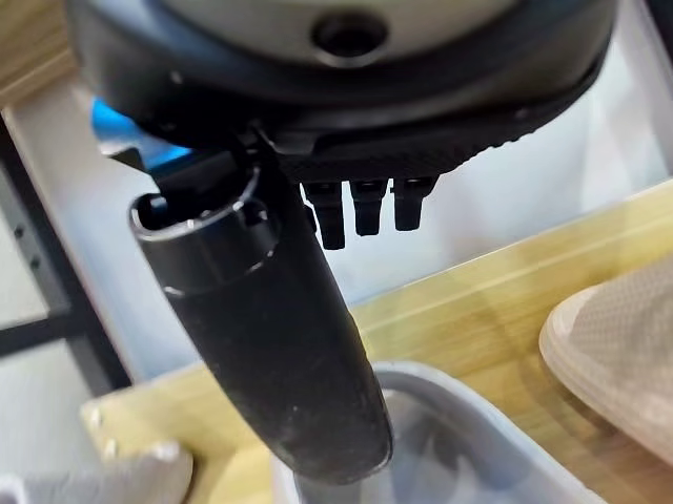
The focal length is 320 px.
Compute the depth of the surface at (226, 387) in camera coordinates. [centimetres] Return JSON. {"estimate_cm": 7.5}
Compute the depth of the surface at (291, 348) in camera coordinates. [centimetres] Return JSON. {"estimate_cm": 7.0}
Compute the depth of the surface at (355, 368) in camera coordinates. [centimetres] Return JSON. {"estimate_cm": 7.9}
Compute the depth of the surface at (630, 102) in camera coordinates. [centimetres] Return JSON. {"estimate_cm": 23.4}
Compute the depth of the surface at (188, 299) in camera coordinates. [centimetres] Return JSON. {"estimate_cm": 6.2}
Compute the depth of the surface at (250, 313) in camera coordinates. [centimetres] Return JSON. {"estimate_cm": 6.4}
